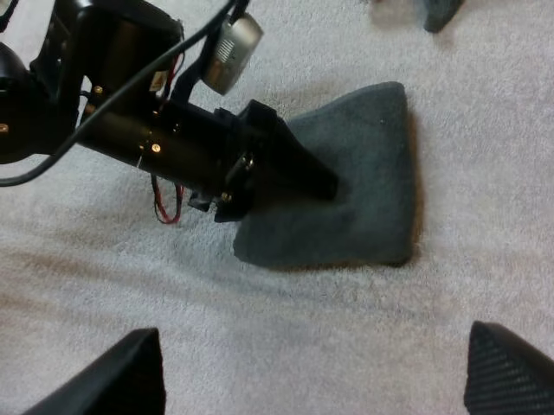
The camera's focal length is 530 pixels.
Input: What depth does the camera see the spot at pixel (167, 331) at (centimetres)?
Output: 45.5 centimetres
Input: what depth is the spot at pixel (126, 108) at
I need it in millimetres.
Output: 349 millimetres
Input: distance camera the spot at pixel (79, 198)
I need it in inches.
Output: 22.2 inches
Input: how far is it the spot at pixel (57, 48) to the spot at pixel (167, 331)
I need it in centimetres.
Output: 24.5 centimetres
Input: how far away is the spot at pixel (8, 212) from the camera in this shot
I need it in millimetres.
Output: 598 millimetres
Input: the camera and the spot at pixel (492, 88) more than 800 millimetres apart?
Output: No
